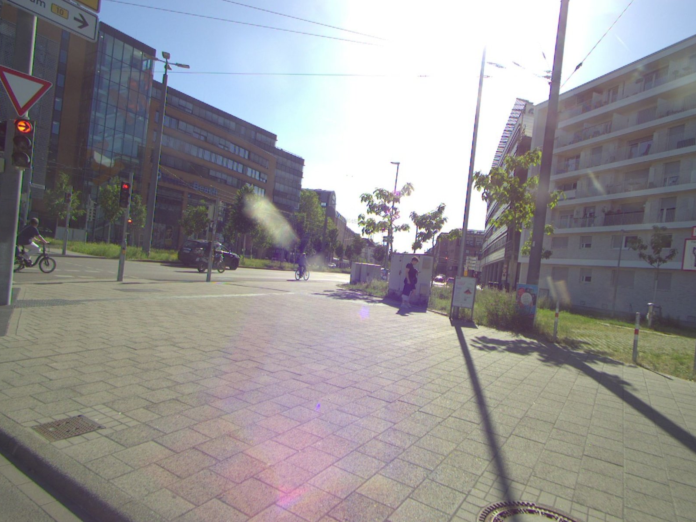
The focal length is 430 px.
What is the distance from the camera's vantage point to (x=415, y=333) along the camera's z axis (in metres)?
9.09

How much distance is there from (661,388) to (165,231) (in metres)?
78.7

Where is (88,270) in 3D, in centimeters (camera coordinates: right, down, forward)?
(-1032, 36, 1760)

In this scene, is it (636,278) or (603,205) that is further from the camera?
(603,205)

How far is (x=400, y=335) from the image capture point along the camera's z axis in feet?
28.3

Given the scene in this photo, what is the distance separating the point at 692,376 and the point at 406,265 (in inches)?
427

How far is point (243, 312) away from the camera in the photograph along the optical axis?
9.73m

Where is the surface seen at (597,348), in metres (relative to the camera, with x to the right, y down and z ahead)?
(5.83, 1.96, 9.71)

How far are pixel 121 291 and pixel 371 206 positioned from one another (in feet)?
46.7

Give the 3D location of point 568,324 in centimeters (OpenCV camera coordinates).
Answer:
(803, 224, 1524)

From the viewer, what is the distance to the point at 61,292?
10.5 metres

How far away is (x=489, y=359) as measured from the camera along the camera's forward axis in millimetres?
7042

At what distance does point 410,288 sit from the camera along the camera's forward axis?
14531mm

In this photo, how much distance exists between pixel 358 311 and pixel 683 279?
105 feet

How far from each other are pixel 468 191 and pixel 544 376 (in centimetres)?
752

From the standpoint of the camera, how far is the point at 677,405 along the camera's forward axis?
17.3 ft

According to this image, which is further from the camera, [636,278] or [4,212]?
[4,212]

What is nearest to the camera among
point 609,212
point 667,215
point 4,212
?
point 667,215

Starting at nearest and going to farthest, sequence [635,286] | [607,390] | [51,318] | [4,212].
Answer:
[607,390] → [51,318] → [635,286] → [4,212]

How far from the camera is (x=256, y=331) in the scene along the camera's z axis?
24.9 ft

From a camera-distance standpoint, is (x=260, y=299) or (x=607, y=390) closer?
(x=607, y=390)

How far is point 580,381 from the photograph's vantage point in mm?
6099

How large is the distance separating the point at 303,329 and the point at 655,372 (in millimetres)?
6439
